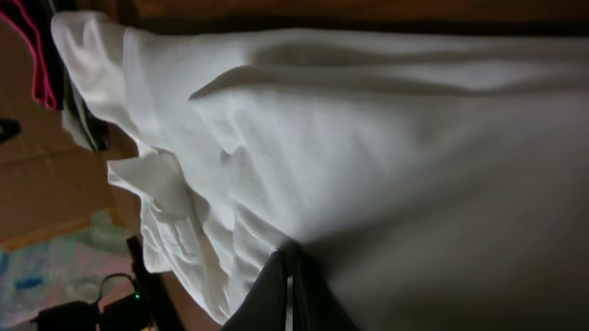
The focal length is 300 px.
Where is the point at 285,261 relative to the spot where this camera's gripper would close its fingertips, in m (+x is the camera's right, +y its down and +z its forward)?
(-0.002, -0.007, -0.009)

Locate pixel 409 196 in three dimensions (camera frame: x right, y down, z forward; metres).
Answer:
(0.027, 0.007, 0.068)

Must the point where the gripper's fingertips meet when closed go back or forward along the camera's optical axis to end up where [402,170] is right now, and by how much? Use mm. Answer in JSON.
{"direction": "back", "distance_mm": 28}

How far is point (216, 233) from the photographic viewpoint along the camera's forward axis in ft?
0.452

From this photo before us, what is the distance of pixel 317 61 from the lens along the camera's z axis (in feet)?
0.259

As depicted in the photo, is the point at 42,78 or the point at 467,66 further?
the point at 42,78

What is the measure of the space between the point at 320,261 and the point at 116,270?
1.147 m

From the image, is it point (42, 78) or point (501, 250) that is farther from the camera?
point (42, 78)

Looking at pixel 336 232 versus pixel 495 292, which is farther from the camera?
pixel 336 232

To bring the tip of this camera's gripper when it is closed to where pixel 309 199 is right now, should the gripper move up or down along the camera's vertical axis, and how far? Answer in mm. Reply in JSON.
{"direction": "up", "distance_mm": 25}

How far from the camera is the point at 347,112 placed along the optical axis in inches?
2.76

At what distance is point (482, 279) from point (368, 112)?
0.146ft

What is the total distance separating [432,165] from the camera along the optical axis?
62 millimetres

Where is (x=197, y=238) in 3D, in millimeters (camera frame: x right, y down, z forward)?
(-49, 38, 153)

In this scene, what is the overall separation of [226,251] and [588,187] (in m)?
0.122

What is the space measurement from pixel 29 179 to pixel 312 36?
1.041 m

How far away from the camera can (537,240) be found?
0.184 ft

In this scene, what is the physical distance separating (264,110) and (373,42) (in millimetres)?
33

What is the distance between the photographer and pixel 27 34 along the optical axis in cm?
46.9

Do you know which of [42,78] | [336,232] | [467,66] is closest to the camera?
[467,66]

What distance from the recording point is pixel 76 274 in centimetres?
94.1

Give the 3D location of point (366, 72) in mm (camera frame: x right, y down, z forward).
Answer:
(17, -21, 69)

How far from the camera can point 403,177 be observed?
0.067 meters

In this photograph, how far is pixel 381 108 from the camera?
0.065m

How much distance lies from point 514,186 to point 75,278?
3.936 feet

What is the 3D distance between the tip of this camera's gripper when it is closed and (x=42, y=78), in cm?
59.9

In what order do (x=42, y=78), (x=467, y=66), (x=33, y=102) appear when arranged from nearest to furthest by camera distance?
(x=467, y=66)
(x=42, y=78)
(x=33, y=102)
